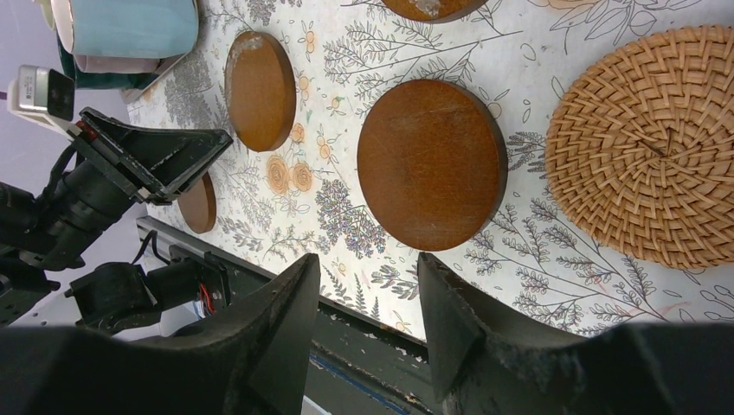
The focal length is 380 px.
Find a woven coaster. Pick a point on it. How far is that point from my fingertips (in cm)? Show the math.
Where the fingertips would meet: pixel (368, 257), depth ≈ 14.9 cm
Woven coaster: pixel (640, 144), depth ≈ 16.0 cm
Forward = object depth - fingertip depth = 16.0 - 14.9 = 1.1 cm
Right of the fingertips ≈ 11.8 cm
Down from the fingertips ≈ -4.7 cm
Straight-line distance = sqrt(forward^2 + right^2 + down^2) = sqrt(1.1^2 + 11.8^2 + (-4.7)^2) = 12.7 cm
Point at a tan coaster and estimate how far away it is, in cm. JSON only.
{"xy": [432, 156], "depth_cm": 22.9}
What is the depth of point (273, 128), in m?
0.34
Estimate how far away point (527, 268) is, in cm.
21.5
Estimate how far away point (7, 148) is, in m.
0.62
